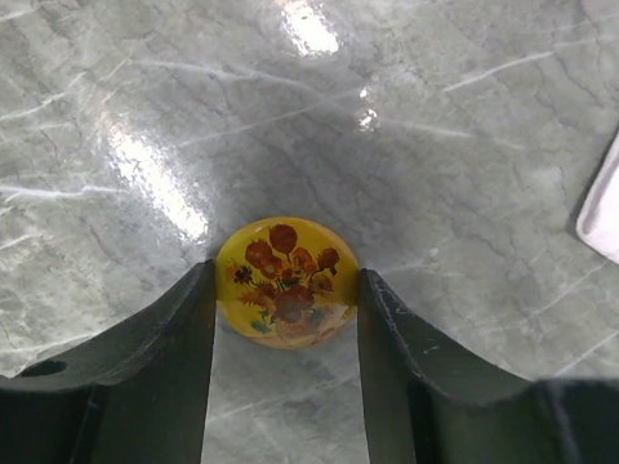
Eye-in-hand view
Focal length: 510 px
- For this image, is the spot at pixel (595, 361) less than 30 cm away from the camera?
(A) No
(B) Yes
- B
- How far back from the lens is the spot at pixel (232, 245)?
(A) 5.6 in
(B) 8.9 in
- A
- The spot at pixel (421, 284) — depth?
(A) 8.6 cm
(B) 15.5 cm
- B
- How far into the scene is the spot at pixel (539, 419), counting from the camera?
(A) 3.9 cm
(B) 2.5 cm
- A
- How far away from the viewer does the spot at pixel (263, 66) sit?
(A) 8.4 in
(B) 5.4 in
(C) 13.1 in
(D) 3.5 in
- B
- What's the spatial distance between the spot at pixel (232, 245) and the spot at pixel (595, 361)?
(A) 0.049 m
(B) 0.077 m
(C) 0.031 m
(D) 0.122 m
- D
